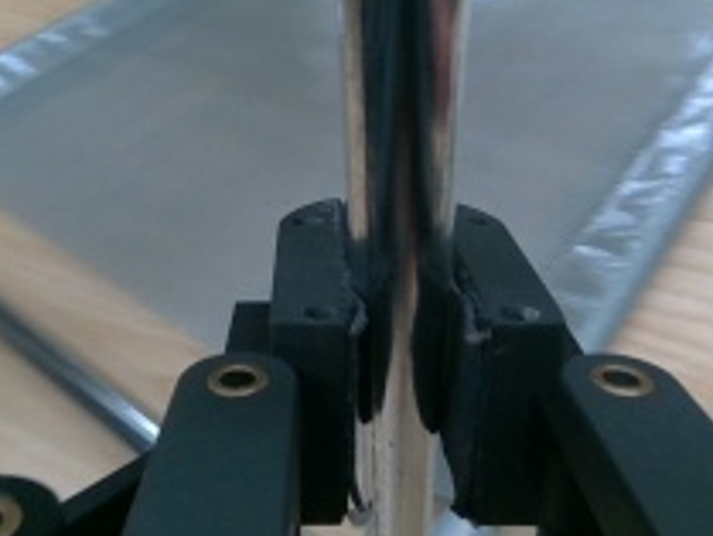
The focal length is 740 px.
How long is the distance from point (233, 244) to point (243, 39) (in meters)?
0.126

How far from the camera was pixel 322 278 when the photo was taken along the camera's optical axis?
0.084 m

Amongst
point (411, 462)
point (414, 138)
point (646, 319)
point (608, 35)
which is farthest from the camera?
point (608, 35)

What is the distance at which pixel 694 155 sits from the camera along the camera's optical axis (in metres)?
0.243

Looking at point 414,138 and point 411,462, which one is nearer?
point 414,138

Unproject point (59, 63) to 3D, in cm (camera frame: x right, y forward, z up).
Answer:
(-12.8, 31.0, 8.8)

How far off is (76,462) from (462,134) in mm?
160

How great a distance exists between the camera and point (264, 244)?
0.741 ft

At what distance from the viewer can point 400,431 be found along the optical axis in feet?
0.279

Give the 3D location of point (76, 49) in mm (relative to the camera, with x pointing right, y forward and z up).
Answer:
(-123, 317, 96)

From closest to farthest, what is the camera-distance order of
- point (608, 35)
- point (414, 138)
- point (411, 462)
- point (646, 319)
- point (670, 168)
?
point (414, 138), point (411, 462), point (646, 319), point (670, 168), point (608, 35)

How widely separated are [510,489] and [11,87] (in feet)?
0.947

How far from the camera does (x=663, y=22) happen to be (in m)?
0.302

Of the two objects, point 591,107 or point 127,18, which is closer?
point 591,107

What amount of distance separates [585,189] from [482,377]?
0.567ft

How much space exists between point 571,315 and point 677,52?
0.145 meters

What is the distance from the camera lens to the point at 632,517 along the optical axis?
0.186ft

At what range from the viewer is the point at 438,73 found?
0.063m

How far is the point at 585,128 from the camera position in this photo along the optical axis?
25.7cm

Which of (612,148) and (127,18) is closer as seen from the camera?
(612,148)

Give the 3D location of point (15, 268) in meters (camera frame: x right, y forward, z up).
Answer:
(-0.106, 0.225, 0.000)

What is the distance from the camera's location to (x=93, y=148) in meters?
0.266

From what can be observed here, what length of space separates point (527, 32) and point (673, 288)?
0.142 meters
